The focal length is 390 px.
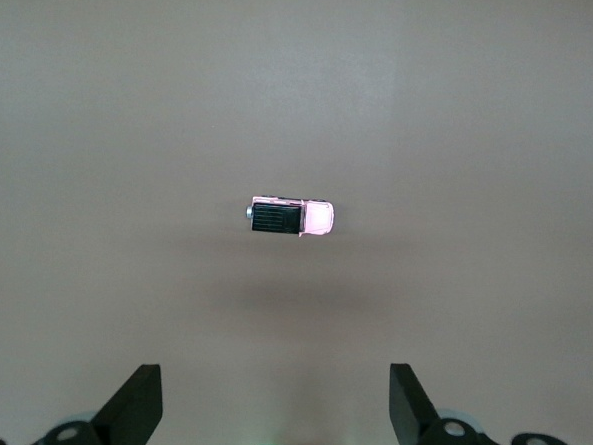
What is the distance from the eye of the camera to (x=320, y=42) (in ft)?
1.86

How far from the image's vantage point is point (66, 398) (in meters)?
0.70

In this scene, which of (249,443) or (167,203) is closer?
(167,203)

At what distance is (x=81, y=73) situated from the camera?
1.926 feet

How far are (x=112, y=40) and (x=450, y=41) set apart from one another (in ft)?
1.64

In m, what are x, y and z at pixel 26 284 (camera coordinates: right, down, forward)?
(-0.458, 0.105, 0.657)

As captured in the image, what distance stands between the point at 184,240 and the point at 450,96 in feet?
1.54

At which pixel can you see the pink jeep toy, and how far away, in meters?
[291,217], 0.572 meters

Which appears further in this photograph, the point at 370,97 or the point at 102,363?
the point at 102,363

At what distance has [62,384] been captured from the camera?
2.270ft

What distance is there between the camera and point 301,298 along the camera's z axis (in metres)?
0.65

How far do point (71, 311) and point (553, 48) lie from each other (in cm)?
86.9

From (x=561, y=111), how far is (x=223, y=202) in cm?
53.4

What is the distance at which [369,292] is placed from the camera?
63.9 cm

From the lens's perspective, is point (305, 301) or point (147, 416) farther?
point (305, 301)

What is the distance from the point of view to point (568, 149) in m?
0.58

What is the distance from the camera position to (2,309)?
667 millimetres

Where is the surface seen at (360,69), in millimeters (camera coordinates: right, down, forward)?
(95, -227, 572)
